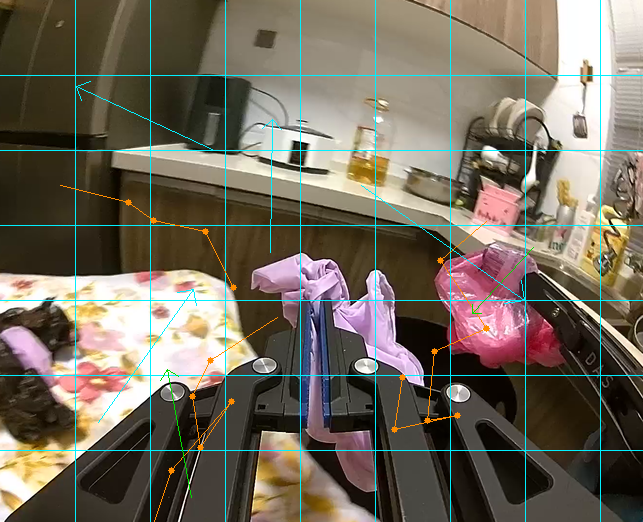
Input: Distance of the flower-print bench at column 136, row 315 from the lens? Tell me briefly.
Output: About 14.7in from the camera.
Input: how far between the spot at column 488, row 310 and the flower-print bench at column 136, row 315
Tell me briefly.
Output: ~17.2in
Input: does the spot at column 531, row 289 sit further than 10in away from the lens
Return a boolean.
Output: false
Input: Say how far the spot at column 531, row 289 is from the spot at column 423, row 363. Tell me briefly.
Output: Looks like 11.3in.
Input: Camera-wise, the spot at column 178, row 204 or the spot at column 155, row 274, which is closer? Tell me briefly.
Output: The nearer one is the spot at column 155, row 274.
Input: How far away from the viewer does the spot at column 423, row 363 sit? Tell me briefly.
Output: Maybe 16.1in.
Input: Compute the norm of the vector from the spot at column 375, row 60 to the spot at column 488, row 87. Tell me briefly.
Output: The distance is about 24.8in.
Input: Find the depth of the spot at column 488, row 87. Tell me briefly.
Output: It's 45.6in away.
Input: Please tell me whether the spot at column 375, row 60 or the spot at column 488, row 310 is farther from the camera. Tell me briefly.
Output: The spot at column 375, row 60 is the more distant one.
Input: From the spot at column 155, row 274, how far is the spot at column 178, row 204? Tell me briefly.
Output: About 14.4in.
